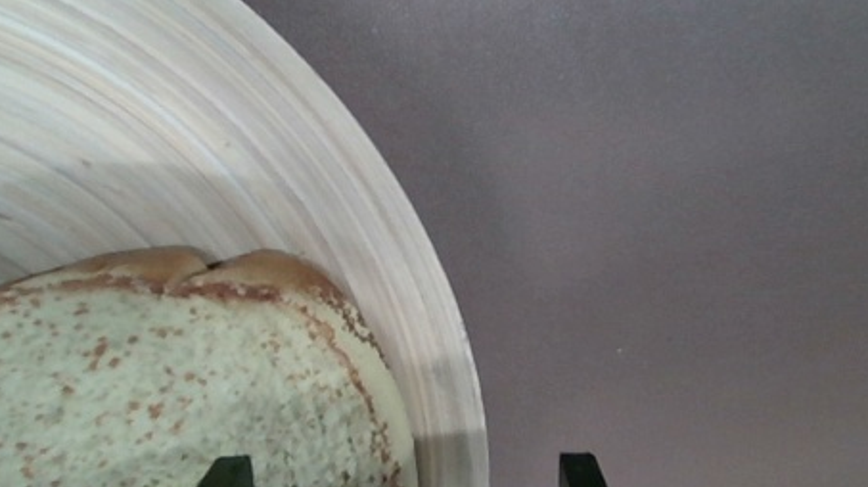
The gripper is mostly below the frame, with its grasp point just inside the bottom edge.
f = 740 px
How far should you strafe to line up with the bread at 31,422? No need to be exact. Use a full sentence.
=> The off-center distance of the bread at 31,422 from the gripper centerline is 8 centimeters left.
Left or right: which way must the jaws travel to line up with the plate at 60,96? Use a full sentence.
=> With respect to the fingers, the plate at 60,96 is located on the left.
